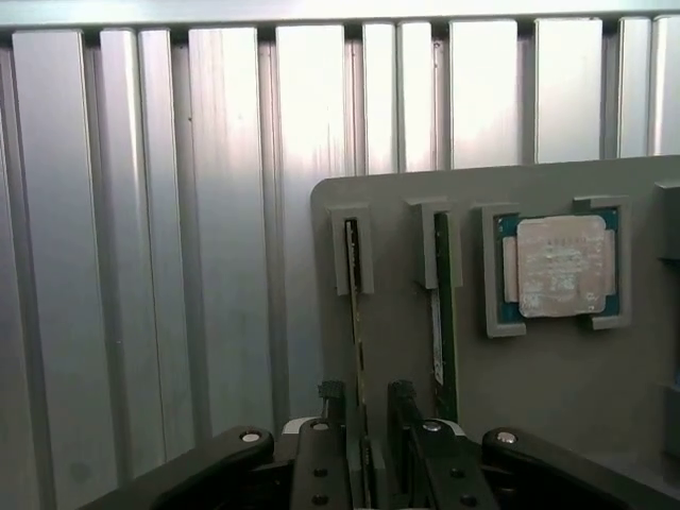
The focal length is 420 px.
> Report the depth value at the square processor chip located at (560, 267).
The camera is 17.6 cm from the square processor chip located at (560, 267).
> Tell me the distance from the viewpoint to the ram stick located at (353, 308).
I'd say 17.3 cm.
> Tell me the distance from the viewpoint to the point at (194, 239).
19.7 cm from the camera.
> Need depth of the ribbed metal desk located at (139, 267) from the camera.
Maybe 19.7 cm.
